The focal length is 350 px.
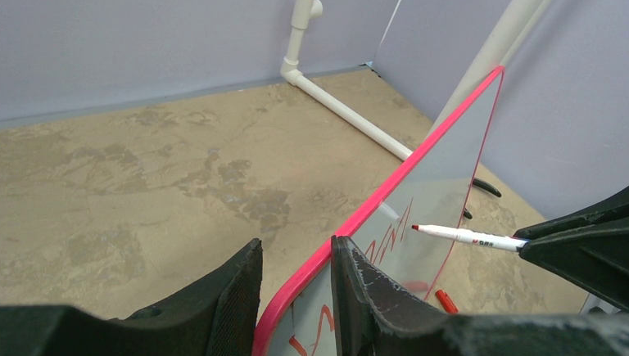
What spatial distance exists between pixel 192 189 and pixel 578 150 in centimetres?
74.6

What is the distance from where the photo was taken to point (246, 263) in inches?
4.40

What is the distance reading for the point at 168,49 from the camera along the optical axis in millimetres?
610

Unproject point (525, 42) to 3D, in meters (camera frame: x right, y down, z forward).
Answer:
(0.440, -0.283, 0.724)

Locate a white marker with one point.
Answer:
(468, 235)

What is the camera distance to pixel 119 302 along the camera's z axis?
380 millimetres

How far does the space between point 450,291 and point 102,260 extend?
47.4cm

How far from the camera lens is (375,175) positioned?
2.172ft

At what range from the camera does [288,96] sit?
754 mm

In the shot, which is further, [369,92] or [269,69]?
[369,92]

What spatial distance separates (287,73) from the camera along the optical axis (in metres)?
0.772

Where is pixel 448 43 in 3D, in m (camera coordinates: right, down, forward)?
(0.322, -0.323, 0.841)

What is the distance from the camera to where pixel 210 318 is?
0.241ft

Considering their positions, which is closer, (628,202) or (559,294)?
(628,202)

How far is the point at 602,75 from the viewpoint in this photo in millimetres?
643

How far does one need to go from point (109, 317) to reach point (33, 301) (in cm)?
7.5

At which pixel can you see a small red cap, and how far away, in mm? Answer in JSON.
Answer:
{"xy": [445, 300], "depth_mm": 505}

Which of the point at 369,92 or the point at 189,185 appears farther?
the point at 369,92

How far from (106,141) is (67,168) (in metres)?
0.071
